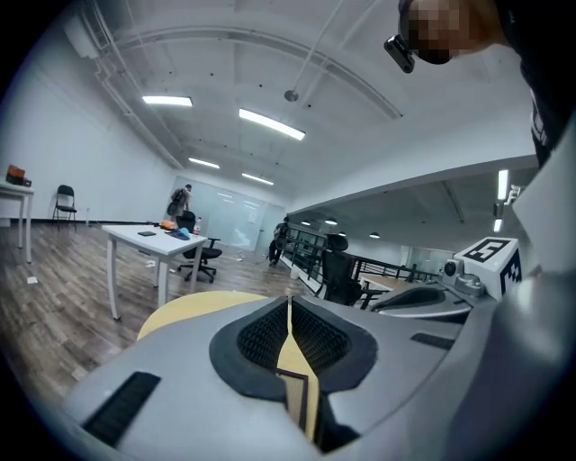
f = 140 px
<question>Can you tell how far point column 338, row 256 is from the camera?</question>
<answer>1.22 meters.</answer>
<question>Which is closer to the camera if you compare point column 411, row 175 and point column 226, row 250?</question>
<answer>Point column 411, row 175.</answer>
<question>Estimate the real-world distance between point column 331, row 141 and point column 199, row 255.</question>
<answer>3.82 meters.</answer>
<question>Estimate the distance from the camera to point column 206, row 140.</question>
<answer>4.11 meters.</answer>
<question>Quick one: depth of point column 331, row 141?</question>
<answer>3.15 meters.</answer>
<question>How far is point column 226, row 250 from point column 206, row 140?</question>
<answer>4.26 meters.</answer>
